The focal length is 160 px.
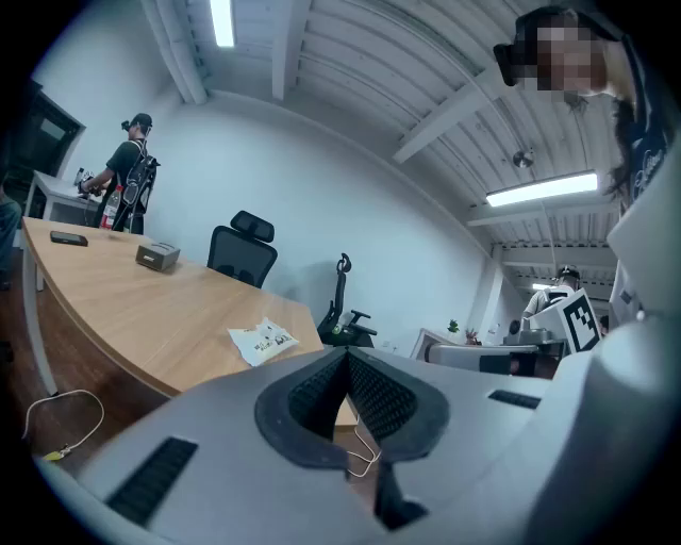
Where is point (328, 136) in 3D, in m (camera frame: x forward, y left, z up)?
(1.702, 0.183, 1.708)

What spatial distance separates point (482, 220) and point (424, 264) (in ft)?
4.60

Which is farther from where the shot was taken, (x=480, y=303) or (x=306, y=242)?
(x=480, y=303)

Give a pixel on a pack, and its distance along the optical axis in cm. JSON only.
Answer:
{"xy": [263, 342], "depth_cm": 33.6}

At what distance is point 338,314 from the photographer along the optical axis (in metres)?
1.45

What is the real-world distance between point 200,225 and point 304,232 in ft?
3.87

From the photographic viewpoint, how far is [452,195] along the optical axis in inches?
90.98

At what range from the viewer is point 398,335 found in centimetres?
219.4

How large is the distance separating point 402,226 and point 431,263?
0.78m

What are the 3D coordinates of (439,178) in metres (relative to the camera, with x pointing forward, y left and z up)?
(2.171, -1.590, 1.497)

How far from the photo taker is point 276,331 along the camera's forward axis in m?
0.39

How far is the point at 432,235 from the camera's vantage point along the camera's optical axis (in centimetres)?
231.7

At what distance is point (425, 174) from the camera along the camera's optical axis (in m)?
2.08

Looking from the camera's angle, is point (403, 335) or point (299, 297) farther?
point (403, 335)

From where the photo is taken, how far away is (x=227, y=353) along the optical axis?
27.1 centimetres

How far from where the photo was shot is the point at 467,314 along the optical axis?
2774 mm

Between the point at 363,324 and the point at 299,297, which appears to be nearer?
the point at 299,297

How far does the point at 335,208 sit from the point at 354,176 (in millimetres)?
517
